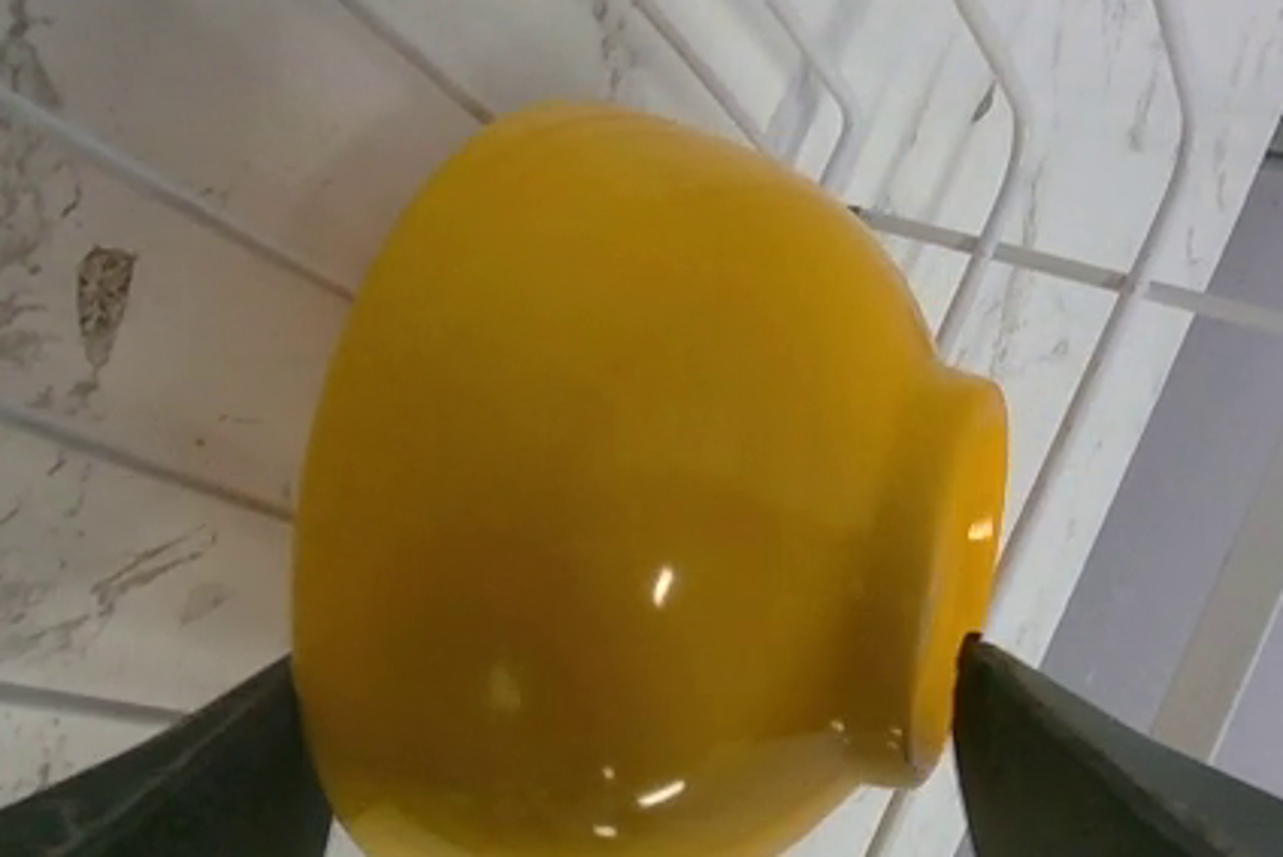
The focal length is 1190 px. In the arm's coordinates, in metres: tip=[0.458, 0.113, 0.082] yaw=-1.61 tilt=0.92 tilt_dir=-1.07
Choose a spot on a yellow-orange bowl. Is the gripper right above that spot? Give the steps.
Yellow-orange bowl: at (606, 561)
Where the gripper would land: (645, 667)
Error right in the image ≈ -0.022 m
Error up in the image ≈ 0.029 m
Image right, in the arm's axes = (cos(yaw), sin(yaw)) = (cos(-1.61), sin(-1.61)) = (-0.039, -0.999)
Image up, in the arm's axes = (-sin(yaw), cos(yaw)) = (0.999, -0.039)
Move = error right × image right + error up × image up = -0.022 × (-0.039, -0.999) + 0.029 × (0.999, -0.039) = (0.030, 0.021) m
Goal = tip + move = (0.458, 0.113) + (0.030, 0.021) = (0.488, 0.134) m
Distance to move = √(0.030² + 0.021²) = 0.037 m
Lined up (within 0.02 m)? 0.037 ≥ 0.02, so no
